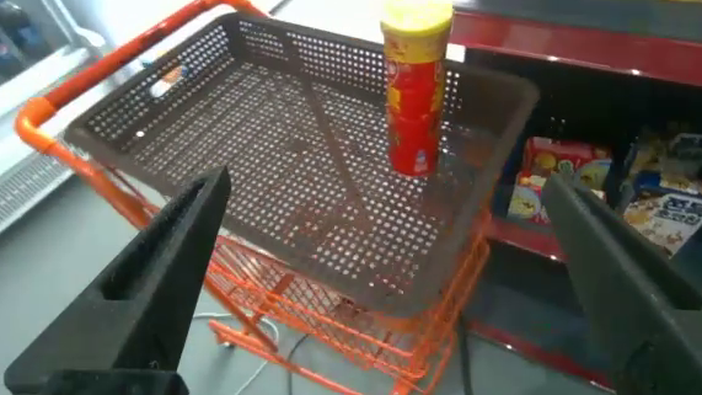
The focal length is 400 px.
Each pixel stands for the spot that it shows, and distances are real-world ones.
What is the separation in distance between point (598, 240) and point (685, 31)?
503mm

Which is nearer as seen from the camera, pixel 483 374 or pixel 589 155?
pixel 589 155

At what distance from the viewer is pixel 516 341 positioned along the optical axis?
108.2 cm

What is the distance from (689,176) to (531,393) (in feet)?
2.264

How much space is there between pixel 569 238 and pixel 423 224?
1.202ft

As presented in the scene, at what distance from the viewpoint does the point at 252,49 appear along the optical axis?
0.690m

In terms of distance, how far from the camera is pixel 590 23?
1.534 feet

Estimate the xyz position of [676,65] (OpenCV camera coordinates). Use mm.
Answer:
(362, -146, 446)

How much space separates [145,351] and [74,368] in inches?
0.56

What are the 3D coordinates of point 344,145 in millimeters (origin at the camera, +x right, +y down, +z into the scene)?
(-8, -72, 566)

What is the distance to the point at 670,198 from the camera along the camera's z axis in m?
0.609

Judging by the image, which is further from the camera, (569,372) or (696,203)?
(569,372)

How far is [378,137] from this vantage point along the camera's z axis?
0.565 meters

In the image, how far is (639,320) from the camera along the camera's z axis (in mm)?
82

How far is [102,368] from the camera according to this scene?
0.065 m

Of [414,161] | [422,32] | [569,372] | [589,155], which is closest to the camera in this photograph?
[422,32]

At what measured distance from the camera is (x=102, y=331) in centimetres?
7.1

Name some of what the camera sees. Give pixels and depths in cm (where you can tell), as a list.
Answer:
- can (414, 83): 39.7 cm
- basket (267, 165)
